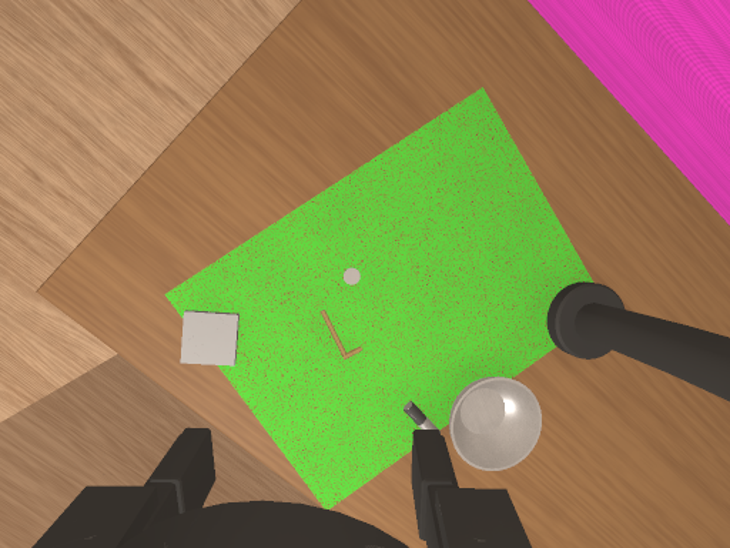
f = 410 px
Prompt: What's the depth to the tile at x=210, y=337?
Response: 0.428 m

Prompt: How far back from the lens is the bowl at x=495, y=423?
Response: 0.485 m

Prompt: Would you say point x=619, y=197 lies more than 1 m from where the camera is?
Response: no

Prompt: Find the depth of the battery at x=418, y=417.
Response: 0.461 m

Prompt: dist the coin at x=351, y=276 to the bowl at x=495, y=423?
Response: 0.245 m

